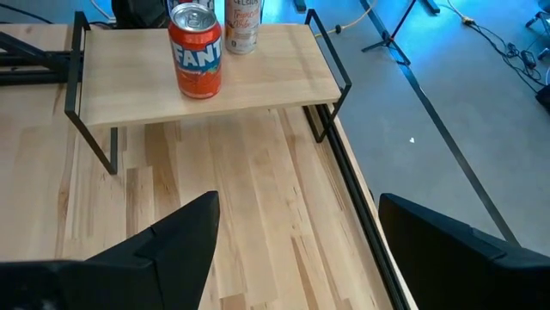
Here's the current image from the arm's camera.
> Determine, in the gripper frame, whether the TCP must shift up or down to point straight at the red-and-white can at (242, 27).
It's up in the gripper's frame.
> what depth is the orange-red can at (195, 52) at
Its depth is about 34.7 cm.
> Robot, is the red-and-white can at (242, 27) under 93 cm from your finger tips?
yes
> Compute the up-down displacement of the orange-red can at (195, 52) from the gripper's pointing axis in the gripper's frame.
A correction of 5.4 cm up.
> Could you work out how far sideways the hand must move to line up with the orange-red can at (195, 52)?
Roughly 11.7 cm to the left.
